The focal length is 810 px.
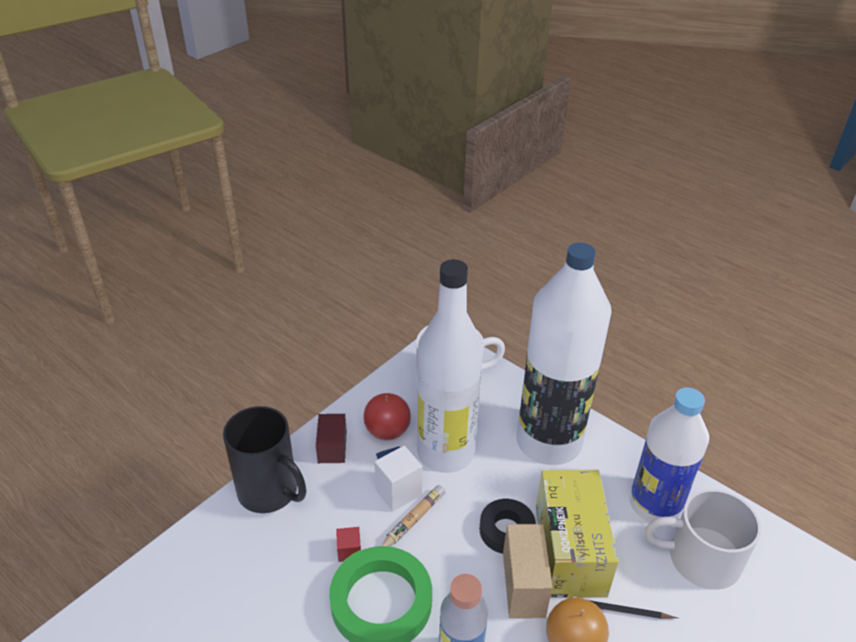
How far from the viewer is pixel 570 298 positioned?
0.89m

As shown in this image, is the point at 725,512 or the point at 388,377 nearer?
the point at 725,512

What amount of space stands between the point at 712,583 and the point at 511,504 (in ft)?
0.79

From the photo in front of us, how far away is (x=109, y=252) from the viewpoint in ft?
7.83

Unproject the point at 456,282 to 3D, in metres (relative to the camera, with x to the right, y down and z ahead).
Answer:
(0.031, -0.040, 0.864)

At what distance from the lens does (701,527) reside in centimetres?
97.7

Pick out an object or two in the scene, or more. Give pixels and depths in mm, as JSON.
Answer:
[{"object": "mug", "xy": [267, 469], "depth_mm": 938}]

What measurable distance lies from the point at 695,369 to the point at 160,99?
5.047 ft

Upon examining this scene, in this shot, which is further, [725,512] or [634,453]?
[634,453]

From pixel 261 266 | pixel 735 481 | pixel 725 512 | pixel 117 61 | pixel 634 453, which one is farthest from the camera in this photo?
pixel 117 61

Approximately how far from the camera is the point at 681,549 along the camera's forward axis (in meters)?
0.92

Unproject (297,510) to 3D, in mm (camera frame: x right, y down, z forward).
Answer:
(-160, 231, 994)

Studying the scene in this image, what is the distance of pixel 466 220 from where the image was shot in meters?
2.53

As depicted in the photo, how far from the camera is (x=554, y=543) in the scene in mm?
879

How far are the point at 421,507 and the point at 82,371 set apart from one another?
1342 millimetres

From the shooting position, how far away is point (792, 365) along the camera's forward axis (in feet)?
6.78

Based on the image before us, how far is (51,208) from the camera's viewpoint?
228.4cm

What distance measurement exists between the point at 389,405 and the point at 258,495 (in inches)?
7.81
